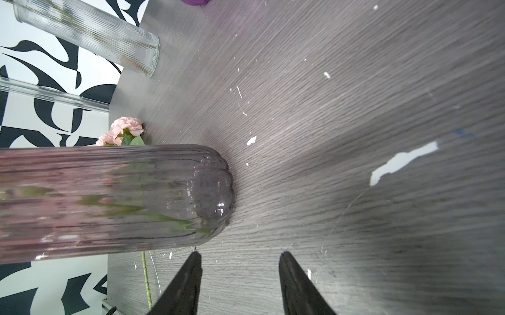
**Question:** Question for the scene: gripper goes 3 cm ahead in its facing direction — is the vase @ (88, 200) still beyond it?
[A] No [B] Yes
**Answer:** [B]

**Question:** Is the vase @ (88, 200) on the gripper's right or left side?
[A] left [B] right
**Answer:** [A]

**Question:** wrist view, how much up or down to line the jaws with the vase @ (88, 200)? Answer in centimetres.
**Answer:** Up: 0.3 cm.

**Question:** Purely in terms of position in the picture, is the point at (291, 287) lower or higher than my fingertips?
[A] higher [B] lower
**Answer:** [B]

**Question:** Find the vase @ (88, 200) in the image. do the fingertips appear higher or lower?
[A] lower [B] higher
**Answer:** [A]

